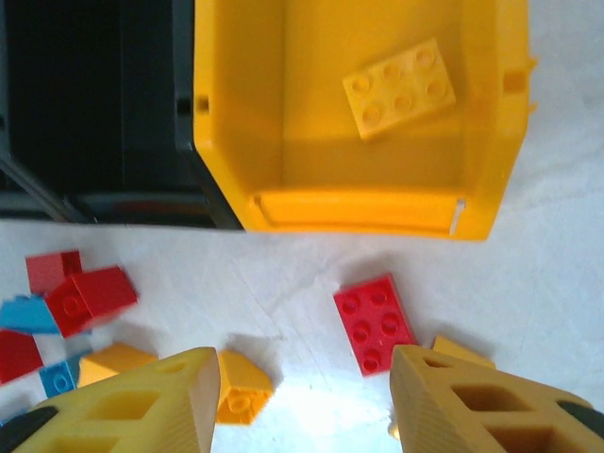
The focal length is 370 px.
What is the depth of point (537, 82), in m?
0.18
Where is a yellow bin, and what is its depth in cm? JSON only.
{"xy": [281, 148], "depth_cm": 21.8}
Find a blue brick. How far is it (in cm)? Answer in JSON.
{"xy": [25, 315], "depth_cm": 26.2}
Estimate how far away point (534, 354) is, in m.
0.19
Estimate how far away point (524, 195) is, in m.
0.19
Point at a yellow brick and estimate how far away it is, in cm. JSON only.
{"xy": [408, 87], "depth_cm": 17.9}
